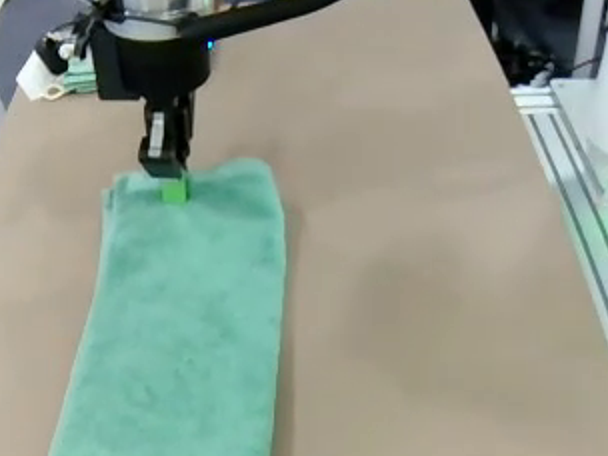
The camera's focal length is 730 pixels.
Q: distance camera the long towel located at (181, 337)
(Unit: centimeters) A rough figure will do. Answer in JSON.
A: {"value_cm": 57}
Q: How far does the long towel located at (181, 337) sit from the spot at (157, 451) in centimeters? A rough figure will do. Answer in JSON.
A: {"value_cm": 10}
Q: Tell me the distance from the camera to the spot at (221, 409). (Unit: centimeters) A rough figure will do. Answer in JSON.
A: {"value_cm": 51}
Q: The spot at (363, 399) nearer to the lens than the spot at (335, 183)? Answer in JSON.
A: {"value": true}
